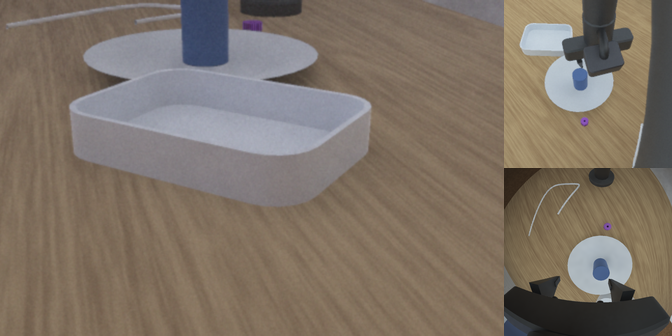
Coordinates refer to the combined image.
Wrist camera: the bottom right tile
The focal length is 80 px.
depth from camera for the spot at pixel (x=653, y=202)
8.4 in.
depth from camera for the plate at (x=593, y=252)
11.2 in.
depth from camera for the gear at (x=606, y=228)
9.6 in.
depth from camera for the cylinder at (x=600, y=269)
8.8 in.
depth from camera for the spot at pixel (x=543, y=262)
12.5 in.
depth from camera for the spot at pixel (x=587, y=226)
10.6 in.
